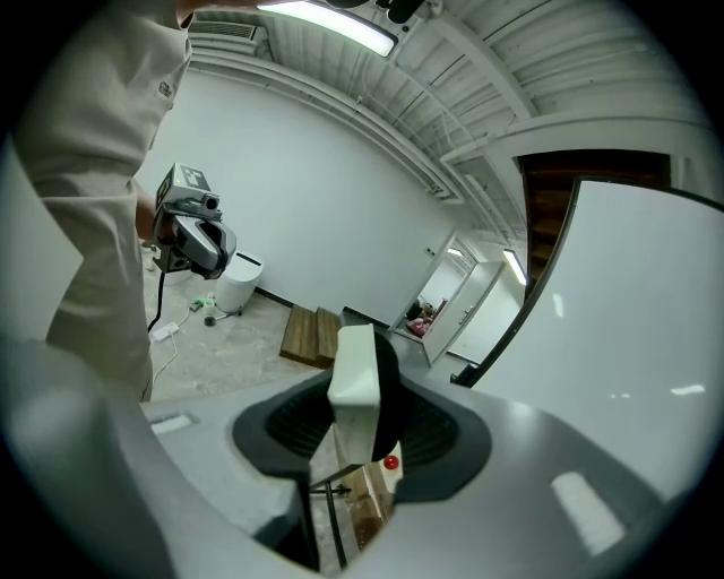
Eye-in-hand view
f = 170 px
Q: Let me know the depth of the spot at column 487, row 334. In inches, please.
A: 135.9
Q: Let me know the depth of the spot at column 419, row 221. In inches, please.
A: 92.6
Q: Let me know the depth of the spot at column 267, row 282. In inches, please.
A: 84.3
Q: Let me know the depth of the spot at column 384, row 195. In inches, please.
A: 83.3
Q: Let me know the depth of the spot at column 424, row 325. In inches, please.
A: 145.5
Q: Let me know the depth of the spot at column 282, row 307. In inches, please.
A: 87.7
